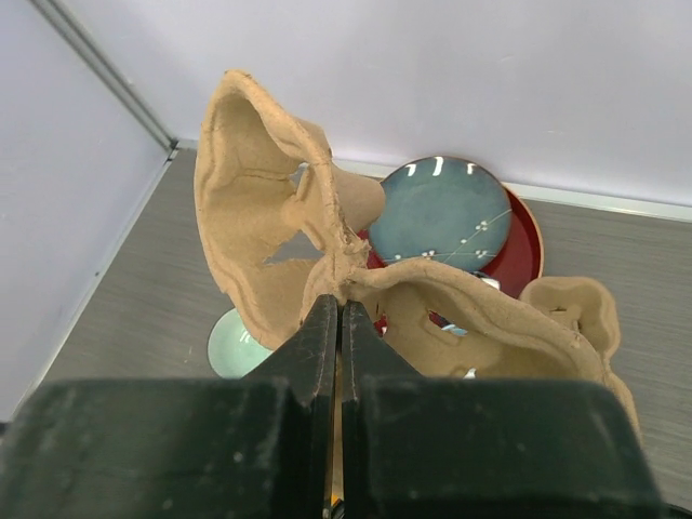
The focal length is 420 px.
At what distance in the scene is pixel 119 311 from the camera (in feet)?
2.384

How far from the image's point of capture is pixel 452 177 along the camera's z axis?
0.656 m

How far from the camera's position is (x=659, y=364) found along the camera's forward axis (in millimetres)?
503

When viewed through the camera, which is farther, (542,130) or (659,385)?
(542,130)

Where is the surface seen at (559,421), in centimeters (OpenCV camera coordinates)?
(1.6, 1.2, 3.2)

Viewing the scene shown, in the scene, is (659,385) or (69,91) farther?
(69,91)

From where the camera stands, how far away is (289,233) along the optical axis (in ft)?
0.674

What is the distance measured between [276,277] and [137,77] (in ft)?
2.467

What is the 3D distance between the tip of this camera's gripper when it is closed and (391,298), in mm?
19

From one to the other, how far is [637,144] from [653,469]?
38.4cm

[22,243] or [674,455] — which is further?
[22,243]

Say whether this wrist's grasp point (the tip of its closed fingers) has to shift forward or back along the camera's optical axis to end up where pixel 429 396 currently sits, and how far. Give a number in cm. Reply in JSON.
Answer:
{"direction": "back", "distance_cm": 11.6}

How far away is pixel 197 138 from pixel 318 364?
2.945 feet

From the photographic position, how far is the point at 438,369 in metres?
0.159

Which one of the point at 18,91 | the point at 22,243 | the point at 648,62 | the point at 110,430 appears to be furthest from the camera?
the point at 22,243

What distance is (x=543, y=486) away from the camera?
0.029 m

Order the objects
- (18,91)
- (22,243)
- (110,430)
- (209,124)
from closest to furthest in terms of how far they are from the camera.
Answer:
(110,430), (209,124), (18,91), (22,243)

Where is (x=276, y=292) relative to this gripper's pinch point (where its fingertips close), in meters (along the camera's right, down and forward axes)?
(-0.029, -0.003, 0.037)

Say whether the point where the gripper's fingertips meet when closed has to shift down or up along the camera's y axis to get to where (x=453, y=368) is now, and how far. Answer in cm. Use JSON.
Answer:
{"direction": "down", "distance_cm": 2.3}

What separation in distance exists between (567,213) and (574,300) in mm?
166

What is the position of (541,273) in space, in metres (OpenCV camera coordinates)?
(0.257, 0.019, 0.560)

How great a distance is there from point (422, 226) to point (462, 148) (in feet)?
0.436

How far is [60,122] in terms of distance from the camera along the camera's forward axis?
706mm

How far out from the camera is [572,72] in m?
0.476

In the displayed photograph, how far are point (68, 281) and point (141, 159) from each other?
0.923 feet

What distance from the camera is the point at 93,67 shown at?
2.399ft

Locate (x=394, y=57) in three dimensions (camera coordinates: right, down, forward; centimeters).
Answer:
(5.9, -25.7, 53.9)
